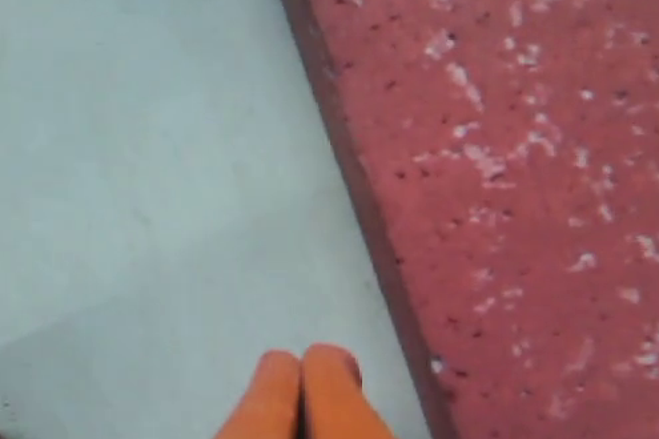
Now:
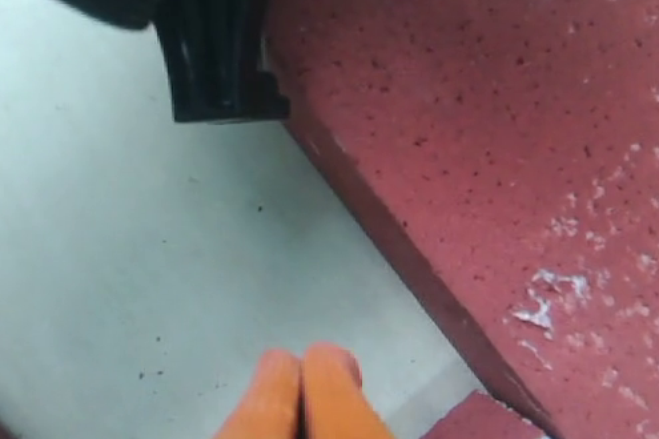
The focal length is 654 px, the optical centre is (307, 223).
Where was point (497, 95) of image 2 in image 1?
out of view
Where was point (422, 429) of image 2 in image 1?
out of view
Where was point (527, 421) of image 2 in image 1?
out of view
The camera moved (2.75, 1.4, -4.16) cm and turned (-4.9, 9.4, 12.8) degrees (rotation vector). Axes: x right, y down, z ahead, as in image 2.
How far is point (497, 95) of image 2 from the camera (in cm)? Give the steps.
Match in image 1: out of view, so can't triangulate
Depth ≈ 16.7 cm
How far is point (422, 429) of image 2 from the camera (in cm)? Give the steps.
Match in image 1: out of view, so can't triangulate
Depth ≈ 21.2 cm
